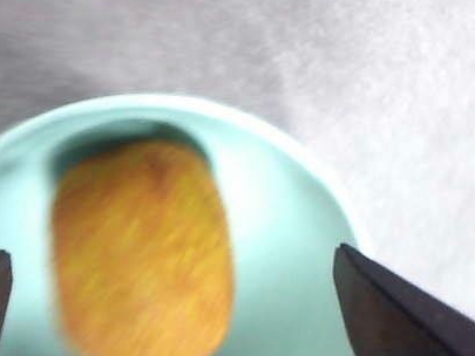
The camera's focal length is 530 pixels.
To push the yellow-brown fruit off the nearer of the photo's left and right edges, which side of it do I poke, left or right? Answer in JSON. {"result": "right"}
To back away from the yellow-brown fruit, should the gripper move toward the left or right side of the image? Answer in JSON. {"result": "right"}
